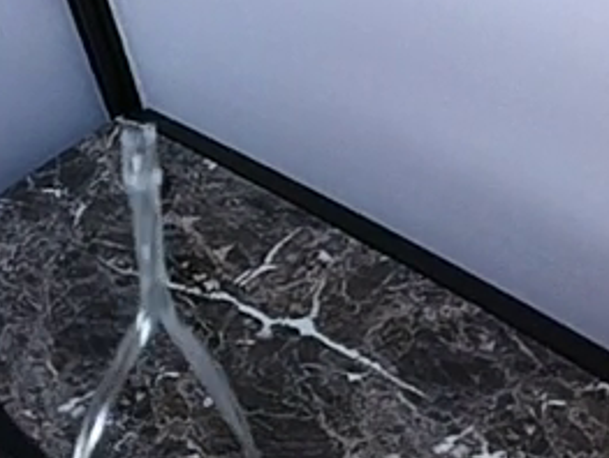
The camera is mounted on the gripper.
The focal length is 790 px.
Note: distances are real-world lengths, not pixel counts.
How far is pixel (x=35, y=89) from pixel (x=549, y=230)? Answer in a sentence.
The real-world distance between pixel (x=35, y=89) and pixel (x=549, y=230) is approximately 0.532 m.
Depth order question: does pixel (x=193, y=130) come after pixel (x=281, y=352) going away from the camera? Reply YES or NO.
YES
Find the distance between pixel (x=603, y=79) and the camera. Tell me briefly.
By my estimate, pixel (x=603, y=79) is 0.396 m from the camera.
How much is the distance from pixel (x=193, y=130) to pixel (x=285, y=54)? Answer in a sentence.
A straight line from pixel (x=193, y=130) to pixel (x=285, y=54) would be 0.207 m long.
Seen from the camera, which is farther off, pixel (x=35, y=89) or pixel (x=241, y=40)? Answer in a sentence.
Out of pixel (x=35, y=89) and pixel (x=241, y=40), the one further from the camera is pixel (x=35, y=89).
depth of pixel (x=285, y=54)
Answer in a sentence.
The estimated depth of pixel (x=285, y=54) from the camera is 0.596 m.
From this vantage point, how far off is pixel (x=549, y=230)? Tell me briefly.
By my estimate, pixel (x=549, y=230) is 0.487 m from the camera.
